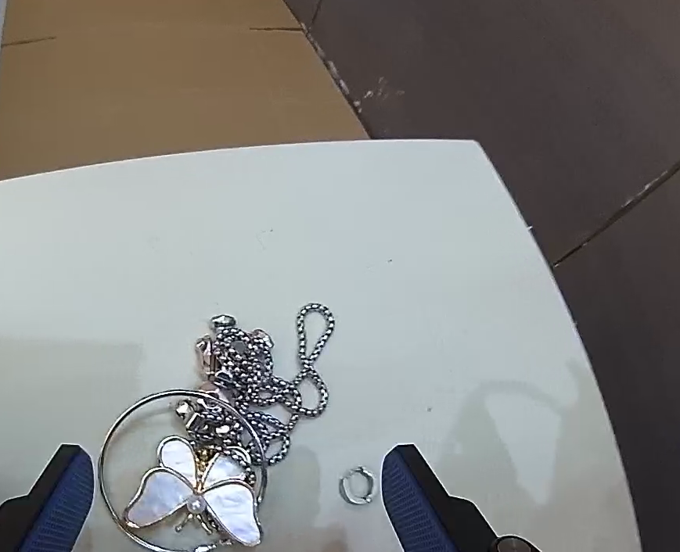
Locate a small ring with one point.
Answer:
[356,485]

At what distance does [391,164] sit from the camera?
0.226 metres

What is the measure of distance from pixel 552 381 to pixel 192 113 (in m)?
0.748

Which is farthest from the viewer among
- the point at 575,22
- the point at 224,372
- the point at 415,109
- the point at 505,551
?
the point at 415,109

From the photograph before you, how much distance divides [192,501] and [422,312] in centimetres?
11.4

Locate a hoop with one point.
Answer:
(119, 445)

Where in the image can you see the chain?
(269, 381)

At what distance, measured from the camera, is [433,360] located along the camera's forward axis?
185 mm

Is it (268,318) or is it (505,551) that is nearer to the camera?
(505,551)

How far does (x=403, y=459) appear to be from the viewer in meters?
0.103

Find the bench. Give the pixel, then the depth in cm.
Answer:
(72, 265), 14.5 cm

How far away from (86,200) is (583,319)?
1.955 feet

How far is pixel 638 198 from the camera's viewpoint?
485 millimetres

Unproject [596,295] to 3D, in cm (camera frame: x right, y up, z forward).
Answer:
(33.2, -1.7, 55.6)

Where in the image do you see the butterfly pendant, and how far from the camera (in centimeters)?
(195,496), 12.5 centimeters

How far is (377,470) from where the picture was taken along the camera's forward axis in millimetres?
156

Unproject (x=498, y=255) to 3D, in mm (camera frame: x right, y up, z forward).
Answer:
(78, 11, 227)

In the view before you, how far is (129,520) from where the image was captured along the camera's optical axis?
0.116 m

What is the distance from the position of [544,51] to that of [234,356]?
0.600 m

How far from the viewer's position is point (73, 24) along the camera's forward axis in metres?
0.796

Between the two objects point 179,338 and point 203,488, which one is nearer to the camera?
point 203,488

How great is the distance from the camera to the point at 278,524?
13.4 centimetres
